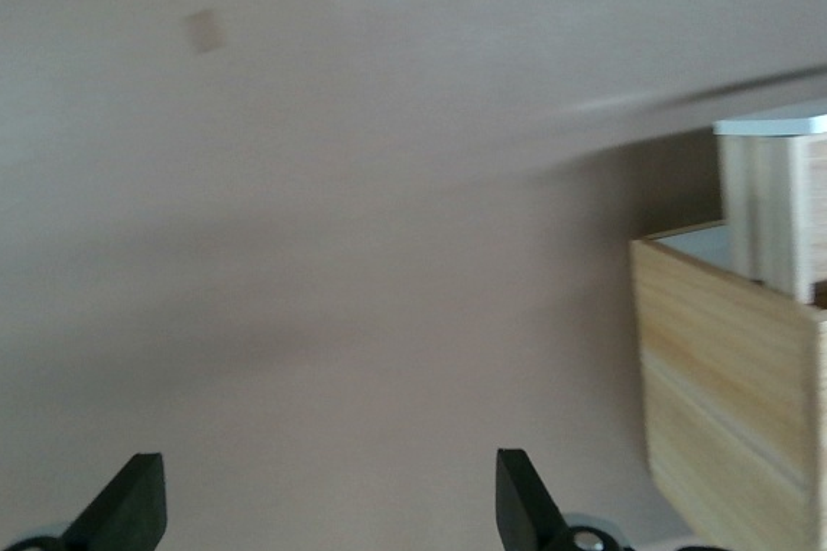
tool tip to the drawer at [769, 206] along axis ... 19 centimetres
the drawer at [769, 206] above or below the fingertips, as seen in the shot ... above
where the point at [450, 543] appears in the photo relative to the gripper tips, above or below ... below
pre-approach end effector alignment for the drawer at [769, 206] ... 26 centimetres to the right; 7 centimetres up
